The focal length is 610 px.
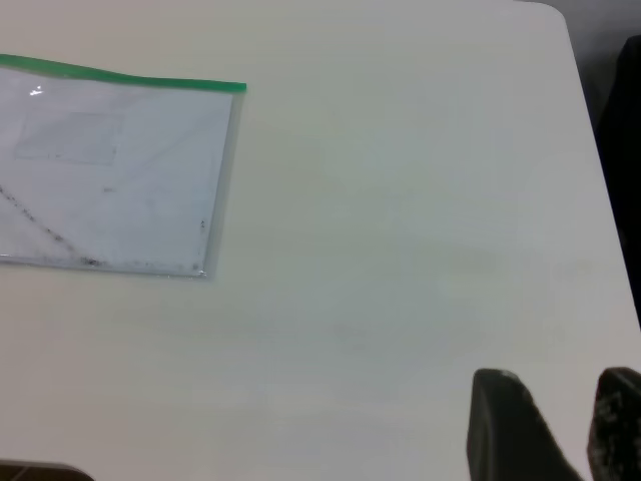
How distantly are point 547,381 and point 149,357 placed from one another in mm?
317

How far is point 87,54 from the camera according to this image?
659 mm

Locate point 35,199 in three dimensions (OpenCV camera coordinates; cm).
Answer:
(-25.3, -4.1, 55.6)

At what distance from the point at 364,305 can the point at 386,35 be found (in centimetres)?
34.8

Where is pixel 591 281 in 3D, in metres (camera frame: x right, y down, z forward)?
(0.244, 0.031, 0.544)

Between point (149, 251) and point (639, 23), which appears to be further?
point (639, 23)

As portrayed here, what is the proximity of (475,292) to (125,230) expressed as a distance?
1.024 ft

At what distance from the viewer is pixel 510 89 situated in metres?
0.667

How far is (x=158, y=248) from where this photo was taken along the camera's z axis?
53.7cm

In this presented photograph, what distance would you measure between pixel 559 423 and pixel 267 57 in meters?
0.464

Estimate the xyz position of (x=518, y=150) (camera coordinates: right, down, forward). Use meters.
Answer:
(0.205, -0.096, 0.621)

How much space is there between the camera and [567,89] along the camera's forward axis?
2.203ft

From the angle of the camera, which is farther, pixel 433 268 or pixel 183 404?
pixel 433 268

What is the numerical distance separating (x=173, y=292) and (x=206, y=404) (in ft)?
0.335

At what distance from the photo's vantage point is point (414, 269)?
539mm

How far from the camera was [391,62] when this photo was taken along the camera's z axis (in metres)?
0.679

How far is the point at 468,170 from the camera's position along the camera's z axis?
60.3 cm

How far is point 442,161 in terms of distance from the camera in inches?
23.90

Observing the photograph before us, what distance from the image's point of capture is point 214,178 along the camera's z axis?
580 millimetres

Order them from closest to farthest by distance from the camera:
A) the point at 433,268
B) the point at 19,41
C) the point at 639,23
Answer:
the point at 433,268, the point at 19,41, the point at 639,23

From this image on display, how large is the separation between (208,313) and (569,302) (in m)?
0.309

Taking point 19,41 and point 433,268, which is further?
point 19,41

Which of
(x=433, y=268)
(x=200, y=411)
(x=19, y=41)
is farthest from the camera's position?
(x=19, y=41)
